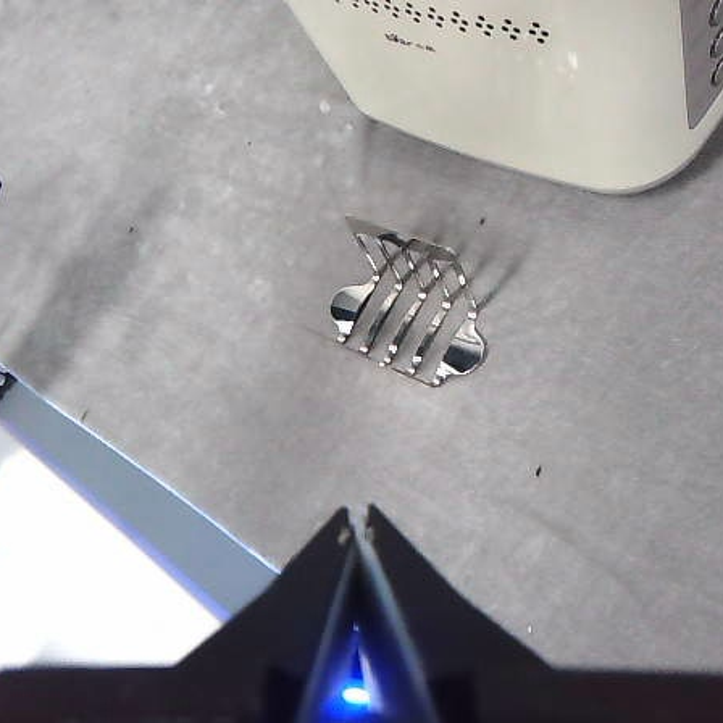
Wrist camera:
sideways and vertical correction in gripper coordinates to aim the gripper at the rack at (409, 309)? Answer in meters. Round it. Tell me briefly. Move the gripper 0.03 meters right and 0.05 meters down.
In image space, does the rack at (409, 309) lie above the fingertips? Yes.
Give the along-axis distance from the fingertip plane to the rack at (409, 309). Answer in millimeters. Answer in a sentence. The along-axis distance from the fingertips to the rack at (409, 309) works out to 352 millimeters.
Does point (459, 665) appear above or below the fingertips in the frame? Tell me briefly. Point (459, 665) appears below the fingertips in the frame.
